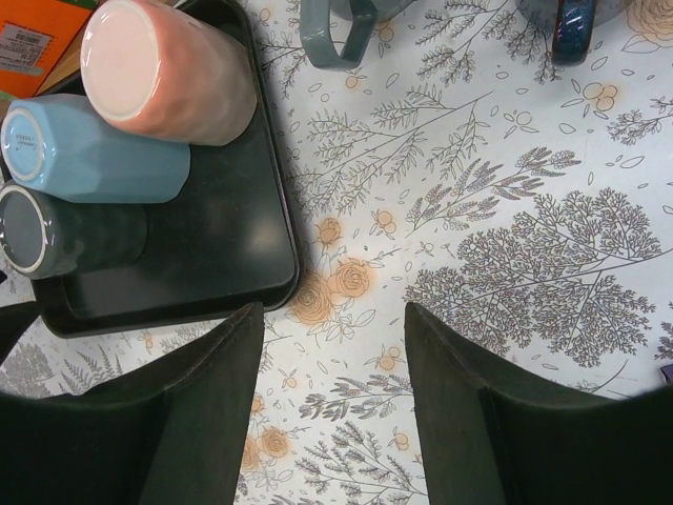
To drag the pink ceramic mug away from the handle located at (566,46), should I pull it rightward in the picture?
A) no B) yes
A
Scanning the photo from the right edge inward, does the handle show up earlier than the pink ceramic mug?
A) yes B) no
A
